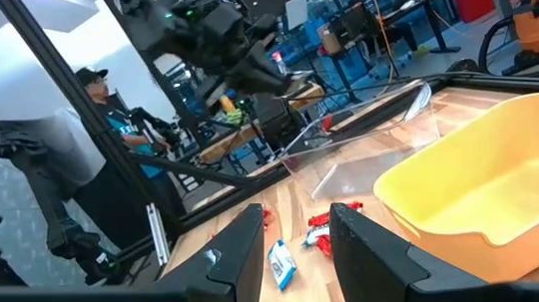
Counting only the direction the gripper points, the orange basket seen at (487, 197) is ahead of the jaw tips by 22.3 centimeters.
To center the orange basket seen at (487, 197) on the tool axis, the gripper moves 22.2 centimeters right and 10.1 centimeters down.
